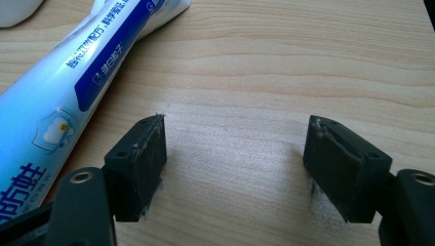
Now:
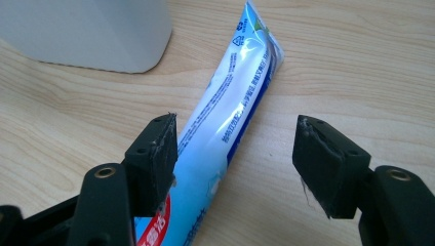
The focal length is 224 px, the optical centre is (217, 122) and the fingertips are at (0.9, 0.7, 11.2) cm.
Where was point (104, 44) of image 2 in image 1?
out of view
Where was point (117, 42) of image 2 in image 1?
out of view
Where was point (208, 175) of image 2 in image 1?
[39, 112]
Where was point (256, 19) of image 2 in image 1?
out of view
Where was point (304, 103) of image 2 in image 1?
[212, 45]
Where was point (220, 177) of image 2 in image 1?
[63, 118]
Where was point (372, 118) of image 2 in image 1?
[289, 55]
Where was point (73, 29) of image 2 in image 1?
out of view
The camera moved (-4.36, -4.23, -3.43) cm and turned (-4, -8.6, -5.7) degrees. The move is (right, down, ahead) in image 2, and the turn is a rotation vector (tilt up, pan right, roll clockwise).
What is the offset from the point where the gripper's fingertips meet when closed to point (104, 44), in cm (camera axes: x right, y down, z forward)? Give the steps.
Match in image 1: out of view, so can't triangulate
Estimated depth ≈ 16.3 cm
Right of the camera = (x - centre x) × depth / focal length = (104 - 217) × 16.3 / 224 = -8.2 cm
Down from the camera = (y - centre y) × depth / focal length = (44 - 122) × 16.3 / 224 = -5.7 cm
Offset = (right, down, depth) - fingertips = (-8.2, -5.7, 16.3) - (0.9, 0.7, 11.2) = (-9.1, -6.4, 5.1) cm
Would the fingertips close on that exact spot? no
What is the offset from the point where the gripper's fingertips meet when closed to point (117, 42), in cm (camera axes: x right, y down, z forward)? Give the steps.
Match in image 1: out of view, so can't triangulate
Estimated depth ≈ 15.8 cm
Right of the camera = (x - centre x) × depth / focal length = (117 - 217) × 15.8 / 224 = -7.1 cm
Down from the camera = (y - centre y) × depth / focal length = (42 - 122) × 15.8 / 224 = -5.6 cm
Offset = (right, down, depth) - fingertips = (-7.1, -5.6, 15.8) - (0.9, 0.7, 11.2) = (-8.0, -6.3, 4.6) cm
Would the fingertips close on that exact spot? no
